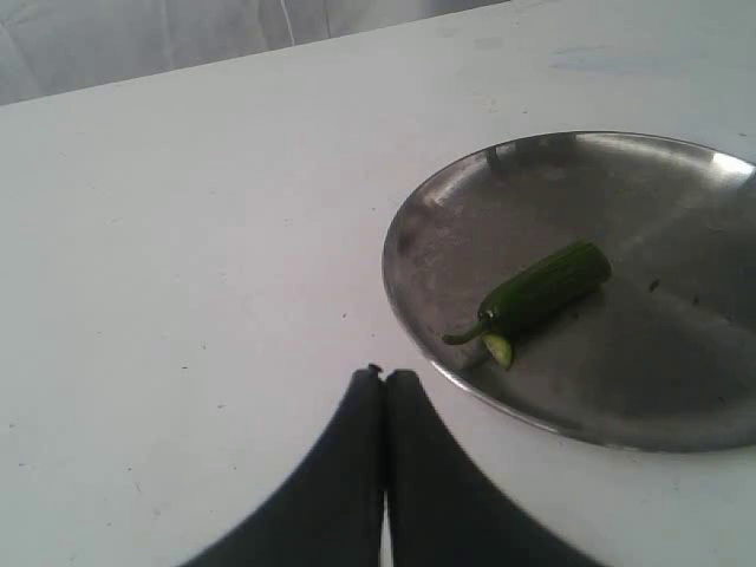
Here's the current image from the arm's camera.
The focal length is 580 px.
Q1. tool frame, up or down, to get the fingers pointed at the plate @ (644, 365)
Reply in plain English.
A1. Move down.

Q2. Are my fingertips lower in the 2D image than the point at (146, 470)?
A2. No.

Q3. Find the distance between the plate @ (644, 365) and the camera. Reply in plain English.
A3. It's roughly 283mm from the lens.

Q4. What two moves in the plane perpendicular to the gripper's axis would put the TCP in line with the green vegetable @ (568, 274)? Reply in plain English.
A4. Move the gripper 101mm right and 46mm down.

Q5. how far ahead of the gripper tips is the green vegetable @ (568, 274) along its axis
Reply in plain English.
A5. Close to 186mm.

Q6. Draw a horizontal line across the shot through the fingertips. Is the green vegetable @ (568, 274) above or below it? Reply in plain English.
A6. In the shot, the green vegetable @ (568, 274) is above the fingertips.

